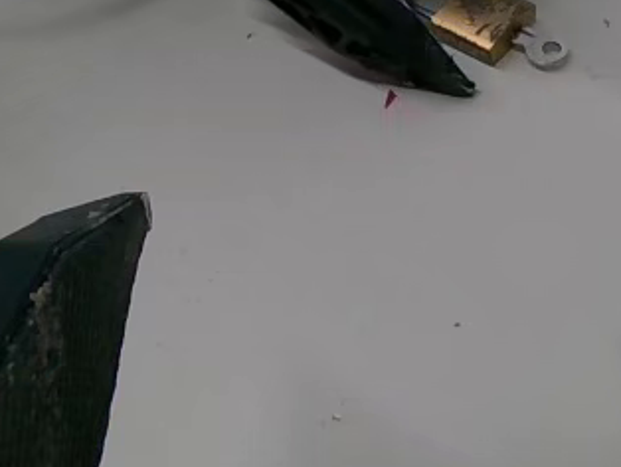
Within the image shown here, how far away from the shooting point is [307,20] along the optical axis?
236 mm

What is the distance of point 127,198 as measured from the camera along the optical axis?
0.328 ft

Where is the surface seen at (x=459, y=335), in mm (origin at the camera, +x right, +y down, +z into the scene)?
(35, 24, 187)

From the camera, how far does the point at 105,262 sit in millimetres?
89

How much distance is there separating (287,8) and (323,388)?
0.118 meters

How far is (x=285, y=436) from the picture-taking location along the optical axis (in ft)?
0.590

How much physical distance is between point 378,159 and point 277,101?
4.0 cm

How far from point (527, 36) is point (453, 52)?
2.3cm

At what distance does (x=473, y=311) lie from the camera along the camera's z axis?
7.49 inches

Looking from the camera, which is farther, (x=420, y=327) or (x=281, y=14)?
(x=281, y=14)

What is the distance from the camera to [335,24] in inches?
8.95

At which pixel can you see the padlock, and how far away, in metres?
(481, 16), 0.231 metres

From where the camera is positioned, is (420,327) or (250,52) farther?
(250,52)

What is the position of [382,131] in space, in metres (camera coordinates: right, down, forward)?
(0.021, -0.030, 0.226)

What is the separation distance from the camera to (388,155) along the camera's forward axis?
0.728 ft

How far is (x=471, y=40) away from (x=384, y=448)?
0.400 ft

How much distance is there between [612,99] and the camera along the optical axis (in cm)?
21.7
